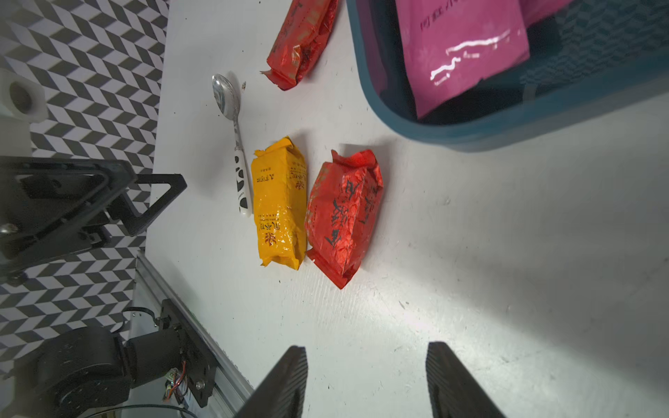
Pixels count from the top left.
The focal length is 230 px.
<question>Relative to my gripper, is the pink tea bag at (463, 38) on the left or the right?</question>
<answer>right</answer>
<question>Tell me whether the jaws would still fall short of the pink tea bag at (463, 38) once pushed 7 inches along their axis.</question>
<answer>no</answer>
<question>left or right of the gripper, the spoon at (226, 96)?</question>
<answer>left</answer>
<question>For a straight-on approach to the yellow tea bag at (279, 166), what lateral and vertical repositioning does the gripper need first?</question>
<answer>left by 2.3 inches and up by 1.1 inches</answer>
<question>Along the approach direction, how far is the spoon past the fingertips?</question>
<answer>10.6 inches</answer>
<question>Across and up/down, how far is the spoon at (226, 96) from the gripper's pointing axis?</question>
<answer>left by 6.0 inches and up by 3.1 inches</answer>
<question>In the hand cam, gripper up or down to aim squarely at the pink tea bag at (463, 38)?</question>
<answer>up</answer>
